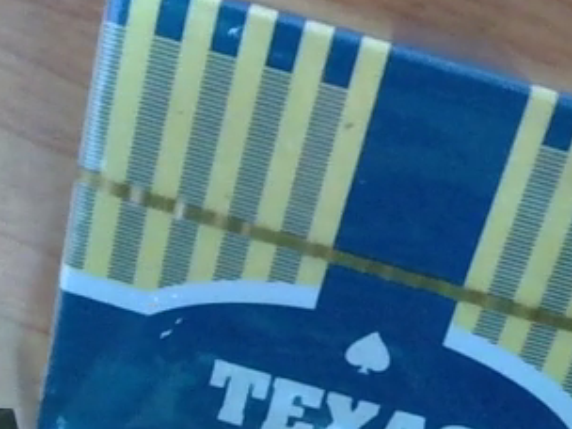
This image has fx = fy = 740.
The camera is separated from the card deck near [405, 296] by 6.9 centimetres.
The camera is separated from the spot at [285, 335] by 7.3 centimetres.
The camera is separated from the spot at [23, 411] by 10.5 centimetres.
